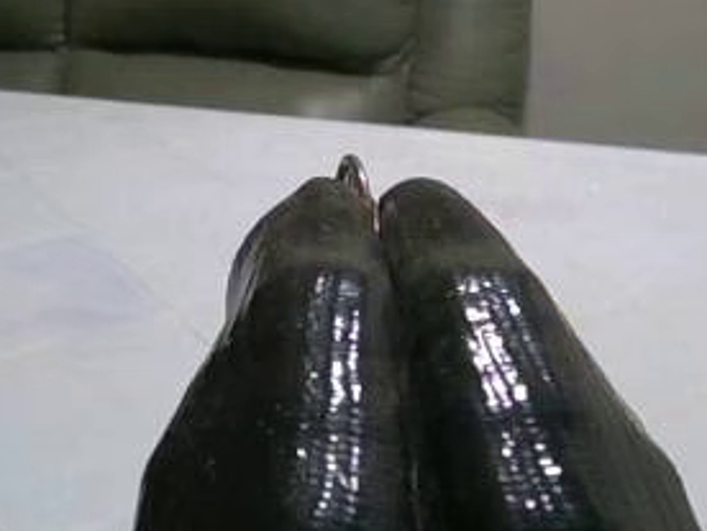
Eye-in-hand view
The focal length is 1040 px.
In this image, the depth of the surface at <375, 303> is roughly 2.9 inches.
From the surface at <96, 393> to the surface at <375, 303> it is 12.2 inches.
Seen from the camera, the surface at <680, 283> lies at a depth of 20.6 inches.
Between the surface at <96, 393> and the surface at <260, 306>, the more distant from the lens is the surface at <96, 393>.
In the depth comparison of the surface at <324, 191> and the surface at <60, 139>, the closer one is the surface at <324, 191>.
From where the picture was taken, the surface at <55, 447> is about 12.9 inches away.
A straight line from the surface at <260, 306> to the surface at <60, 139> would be 26.2 inches long.
